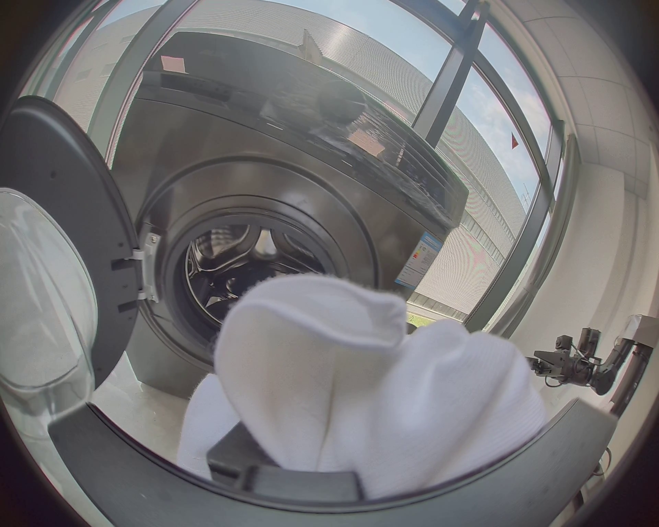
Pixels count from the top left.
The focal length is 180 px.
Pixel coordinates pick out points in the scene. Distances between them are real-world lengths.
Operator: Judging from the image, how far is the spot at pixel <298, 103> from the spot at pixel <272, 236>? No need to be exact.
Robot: approx 19 centimetres
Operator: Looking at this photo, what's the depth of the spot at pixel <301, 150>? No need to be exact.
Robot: Looks like 20 centimetres.
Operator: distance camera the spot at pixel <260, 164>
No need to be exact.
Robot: 20 centimetres or so.
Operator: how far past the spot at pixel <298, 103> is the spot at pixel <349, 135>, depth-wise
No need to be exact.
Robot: Just about 4 centimetres.
